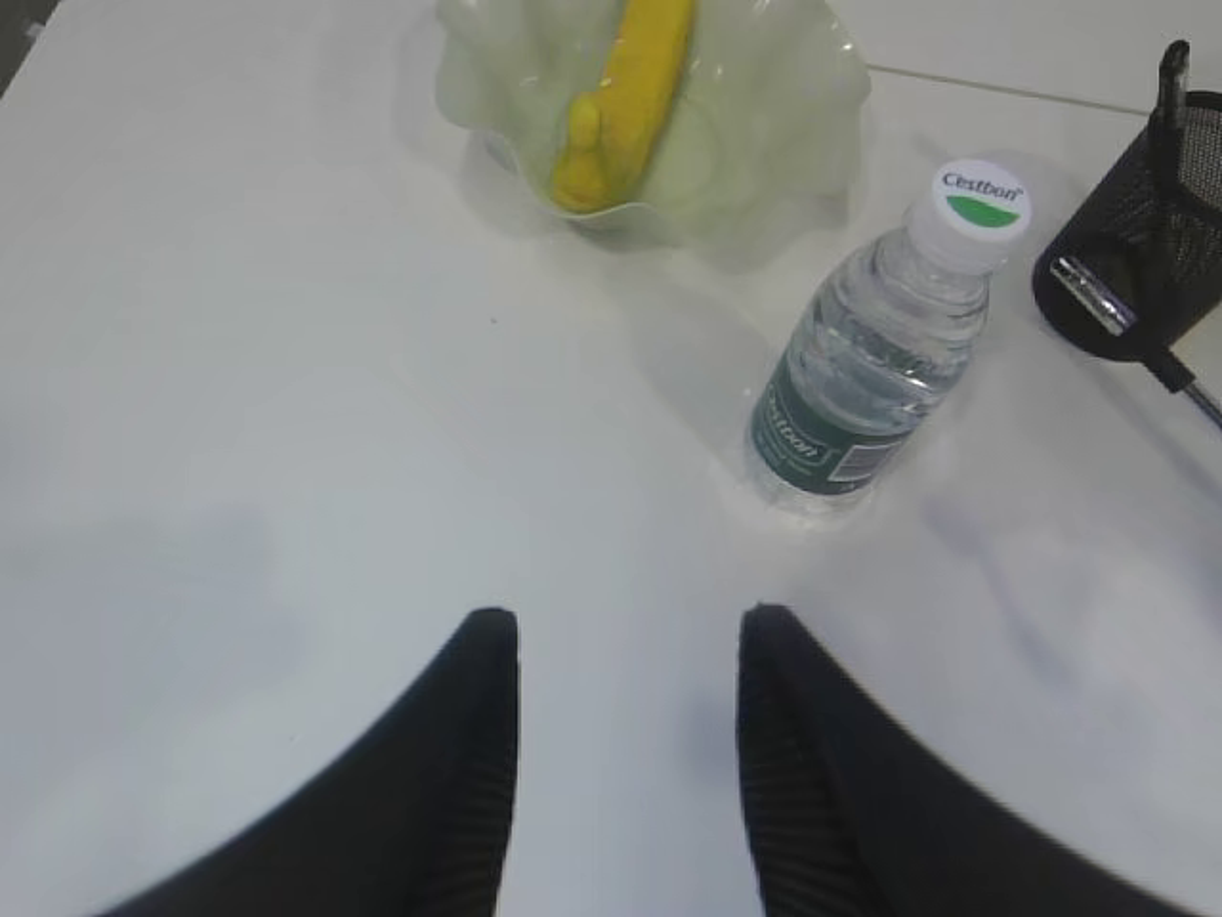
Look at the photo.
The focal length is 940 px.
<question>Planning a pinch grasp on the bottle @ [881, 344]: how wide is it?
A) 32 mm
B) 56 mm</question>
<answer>B</answer>
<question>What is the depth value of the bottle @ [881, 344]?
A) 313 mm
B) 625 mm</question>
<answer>A</answer>
